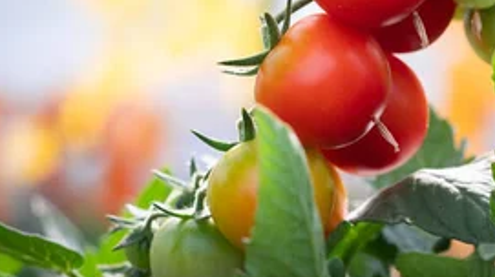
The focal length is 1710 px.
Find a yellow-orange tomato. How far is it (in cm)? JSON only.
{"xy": [245, 192], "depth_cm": 37.1}
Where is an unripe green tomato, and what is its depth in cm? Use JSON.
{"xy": [194, 261], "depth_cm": 38.9}
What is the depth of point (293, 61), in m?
0.37
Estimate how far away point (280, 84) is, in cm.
37.2
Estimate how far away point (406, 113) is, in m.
0.41
